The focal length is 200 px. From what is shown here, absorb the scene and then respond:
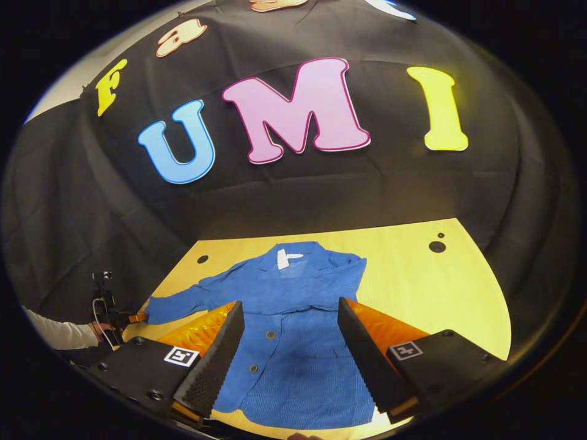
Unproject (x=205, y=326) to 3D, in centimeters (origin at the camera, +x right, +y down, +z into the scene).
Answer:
(-5.4, 7.4, 9.5)

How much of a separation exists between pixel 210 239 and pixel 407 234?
0.803m

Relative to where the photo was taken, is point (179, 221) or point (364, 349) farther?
point (179, 221)

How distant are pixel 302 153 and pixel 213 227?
0.509 meters

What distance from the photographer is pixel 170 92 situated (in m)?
0.407

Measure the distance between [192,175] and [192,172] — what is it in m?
0.012

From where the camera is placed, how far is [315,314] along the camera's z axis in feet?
1.270

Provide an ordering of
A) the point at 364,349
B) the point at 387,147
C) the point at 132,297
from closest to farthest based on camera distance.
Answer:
the point at 364,349 → the point at 387,147 → the point at 132,297

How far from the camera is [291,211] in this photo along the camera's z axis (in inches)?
25.83

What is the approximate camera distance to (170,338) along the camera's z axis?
0.074 m

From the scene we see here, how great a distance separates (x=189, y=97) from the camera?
0.423 metres

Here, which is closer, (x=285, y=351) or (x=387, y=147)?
(x=285, y=351)

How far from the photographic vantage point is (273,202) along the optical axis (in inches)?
25.34

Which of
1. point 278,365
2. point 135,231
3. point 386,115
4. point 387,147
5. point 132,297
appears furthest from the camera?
point 132,297

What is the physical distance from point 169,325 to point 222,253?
0.380 meters

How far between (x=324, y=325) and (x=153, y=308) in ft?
1.926

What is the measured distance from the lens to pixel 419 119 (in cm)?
36.3

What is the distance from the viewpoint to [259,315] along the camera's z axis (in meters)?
0.417

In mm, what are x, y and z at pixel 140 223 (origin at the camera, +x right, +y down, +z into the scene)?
(-679, 12, 681)

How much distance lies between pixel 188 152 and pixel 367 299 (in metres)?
0.715

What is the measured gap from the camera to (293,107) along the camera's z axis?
41.8 centimetres

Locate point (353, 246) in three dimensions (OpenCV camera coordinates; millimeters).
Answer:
(187, 93, 585)

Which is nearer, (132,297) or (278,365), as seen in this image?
(278,365)
